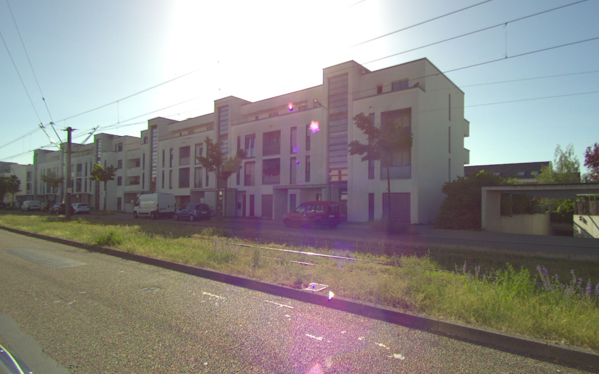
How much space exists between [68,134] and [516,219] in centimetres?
3425

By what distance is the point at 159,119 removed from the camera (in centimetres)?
4937

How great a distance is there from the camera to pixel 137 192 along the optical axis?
182ft

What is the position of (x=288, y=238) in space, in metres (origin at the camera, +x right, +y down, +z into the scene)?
(-0.46, 2.17, 15.21)

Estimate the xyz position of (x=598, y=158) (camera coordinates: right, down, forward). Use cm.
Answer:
(2270, -209, 2679)

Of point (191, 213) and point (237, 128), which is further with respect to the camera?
point (237, 128)

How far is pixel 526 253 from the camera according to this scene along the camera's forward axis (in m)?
10.7

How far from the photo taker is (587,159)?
28.3 meters

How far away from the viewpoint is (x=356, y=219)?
28.6 m

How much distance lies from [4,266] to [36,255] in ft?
5.17

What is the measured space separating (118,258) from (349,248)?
22.1 ft

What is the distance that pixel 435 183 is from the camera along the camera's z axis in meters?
28.2

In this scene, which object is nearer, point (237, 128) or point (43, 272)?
point (43, 272)

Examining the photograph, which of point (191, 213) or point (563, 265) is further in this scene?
point (191, 213)

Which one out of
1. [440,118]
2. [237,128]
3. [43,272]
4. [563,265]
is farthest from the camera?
[237,128]

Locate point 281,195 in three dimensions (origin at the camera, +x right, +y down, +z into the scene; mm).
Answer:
(-1565, 720, 30721)

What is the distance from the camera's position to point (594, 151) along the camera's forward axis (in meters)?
27.1

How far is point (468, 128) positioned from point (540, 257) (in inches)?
1149

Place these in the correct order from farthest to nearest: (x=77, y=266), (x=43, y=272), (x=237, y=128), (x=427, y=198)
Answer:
1. (x=237, y=128)
2. (x=427, y=198)
3. (x=77, y=266)
4. (x=43, y=272)

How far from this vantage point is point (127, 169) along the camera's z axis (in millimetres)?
58803

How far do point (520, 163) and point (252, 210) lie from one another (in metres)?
55.9

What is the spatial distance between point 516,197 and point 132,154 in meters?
54.1

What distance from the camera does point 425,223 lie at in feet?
86.4
